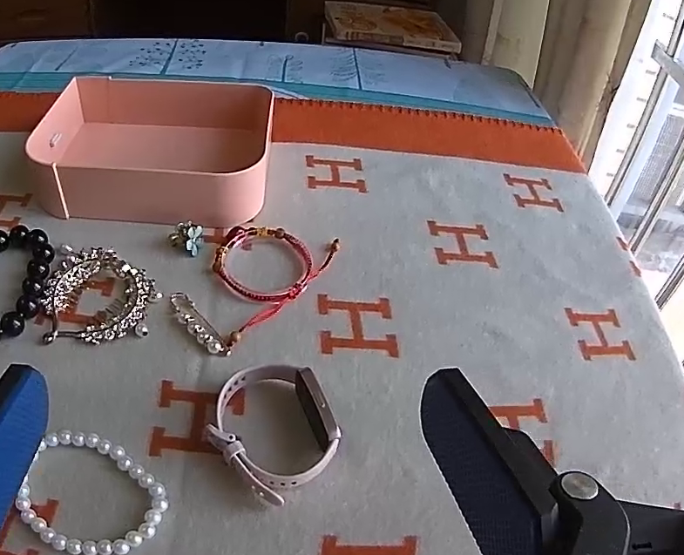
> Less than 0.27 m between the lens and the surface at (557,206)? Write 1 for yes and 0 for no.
0
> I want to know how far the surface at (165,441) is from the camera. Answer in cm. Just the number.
25.6
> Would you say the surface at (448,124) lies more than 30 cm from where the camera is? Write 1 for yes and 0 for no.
1
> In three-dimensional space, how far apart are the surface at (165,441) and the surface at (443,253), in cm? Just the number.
22.8
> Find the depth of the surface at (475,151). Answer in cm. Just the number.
47.9
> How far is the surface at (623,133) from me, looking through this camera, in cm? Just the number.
56.7
